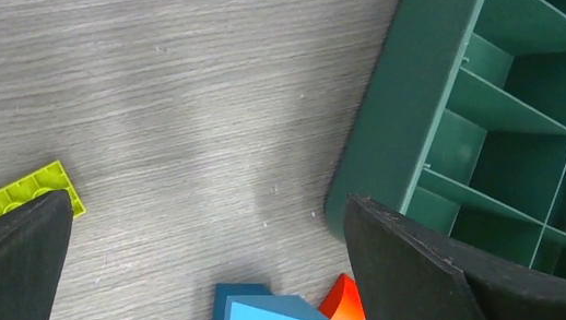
<question>Does the spot at pixel (34, 16) lie beyond 500 mm of the camera? Return a boolean.</question>
<answer>false</answer>
<question>How far from the spot at pixel (169, 223) is the spot at pixel (187, 94)? Use millimetres.</question>
<answer>78</answer>
<question>In this picture, how far from the camera is the spot at pixel (110, 60)? Use millimetres.</question>
<answer>255</answer>
<question>The spot at pixel (187, 94) vs the spot at pixel (431, 224): is the first one farther from the camera? Return a boolean.</question>
<answer>false</answer>
